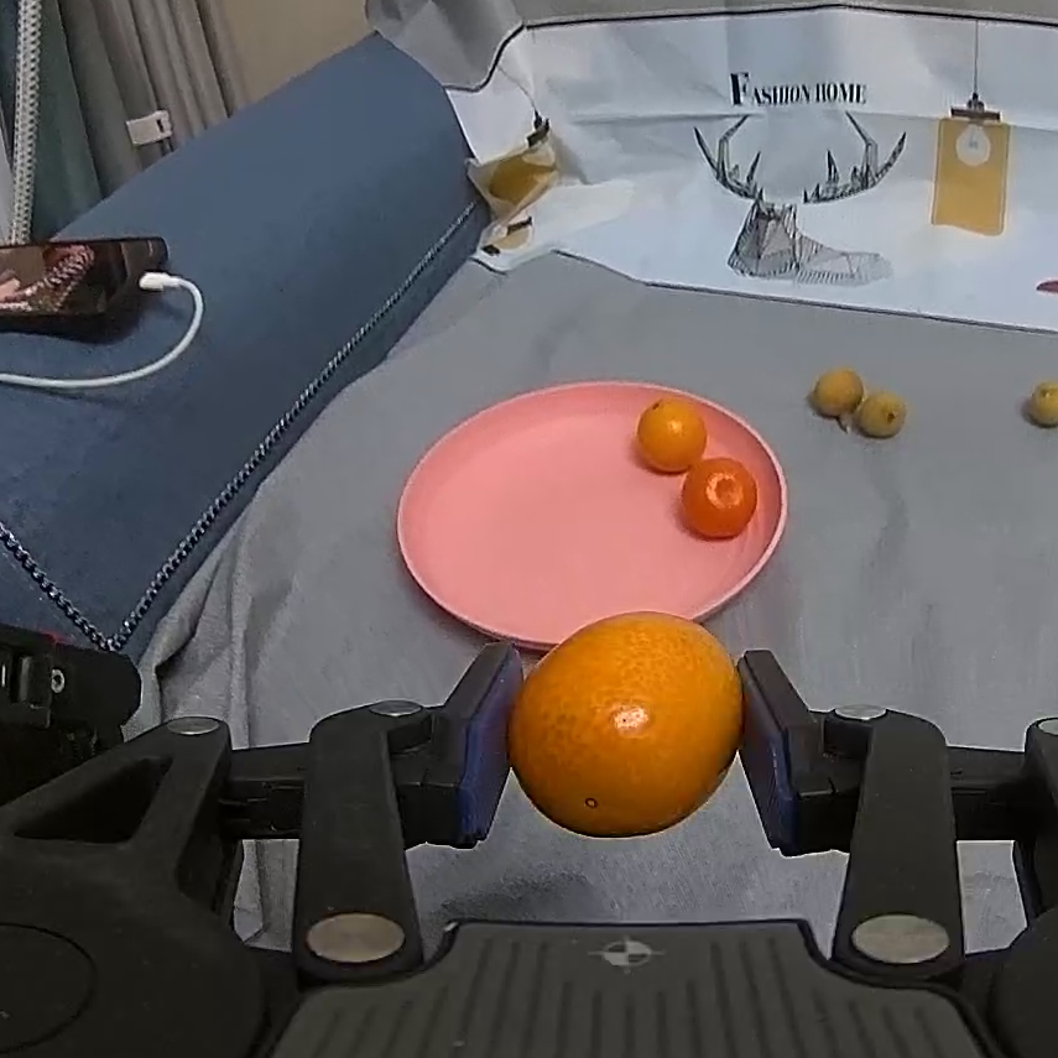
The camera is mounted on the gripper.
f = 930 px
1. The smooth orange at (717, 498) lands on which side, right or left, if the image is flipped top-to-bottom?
right
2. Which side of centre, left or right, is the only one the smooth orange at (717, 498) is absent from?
left
